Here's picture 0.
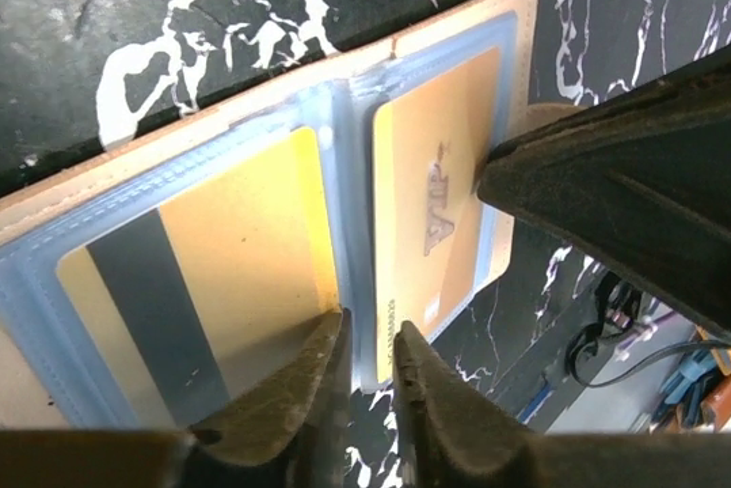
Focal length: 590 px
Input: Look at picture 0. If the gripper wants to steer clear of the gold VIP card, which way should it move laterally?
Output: Right
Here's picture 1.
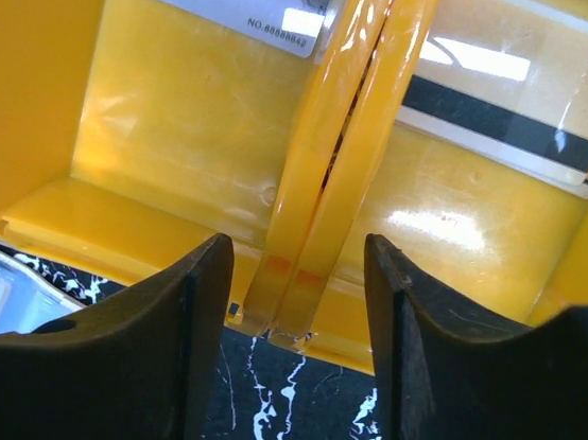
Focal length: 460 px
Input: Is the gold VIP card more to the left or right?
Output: Right
